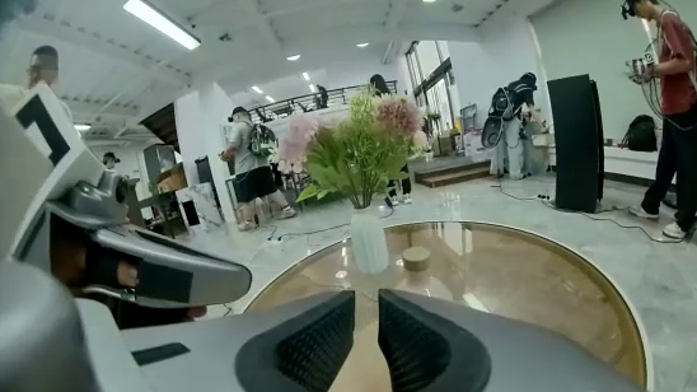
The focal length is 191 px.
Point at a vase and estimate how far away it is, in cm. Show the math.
Position in the image: (367, 241)
Edges: (352, 242), (385, 238)
Size in pixels = sqrt((385 - 352)^2 + (242 - 238)^2) = 33 px
Actual size: about 5.8 cm
Depth = focal length * actual size / size in pixels = 191 * 5.8 / 33 = 33.6 cm
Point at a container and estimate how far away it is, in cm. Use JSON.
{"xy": [415, 259], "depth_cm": 18.4}
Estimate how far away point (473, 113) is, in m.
3.620
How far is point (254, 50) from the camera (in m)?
2.533
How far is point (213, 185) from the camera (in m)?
3.006
